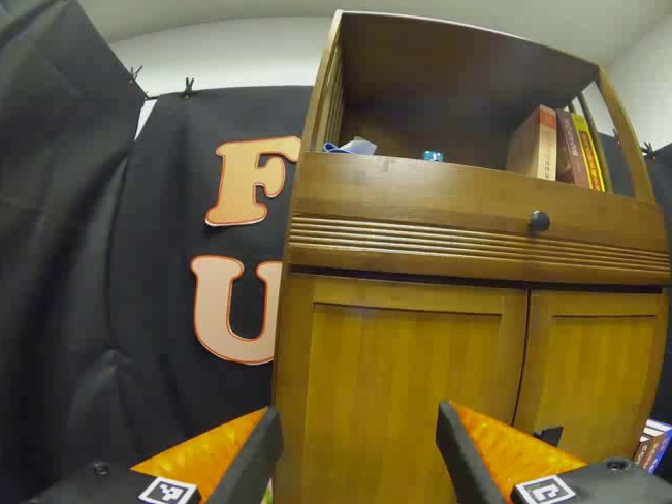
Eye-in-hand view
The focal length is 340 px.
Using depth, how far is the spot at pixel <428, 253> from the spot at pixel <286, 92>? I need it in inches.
41.0
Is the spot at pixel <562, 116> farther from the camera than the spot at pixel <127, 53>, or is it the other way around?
spot at pixel <127, 53>
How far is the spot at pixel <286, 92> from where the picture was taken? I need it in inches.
43.0
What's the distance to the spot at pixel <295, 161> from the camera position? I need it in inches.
38.0
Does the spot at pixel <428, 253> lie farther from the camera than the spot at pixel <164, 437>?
No
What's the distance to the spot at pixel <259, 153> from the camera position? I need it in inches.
38.6
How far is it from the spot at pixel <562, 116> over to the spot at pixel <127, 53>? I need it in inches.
99.3
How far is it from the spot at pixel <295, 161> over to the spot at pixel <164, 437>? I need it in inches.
41.5
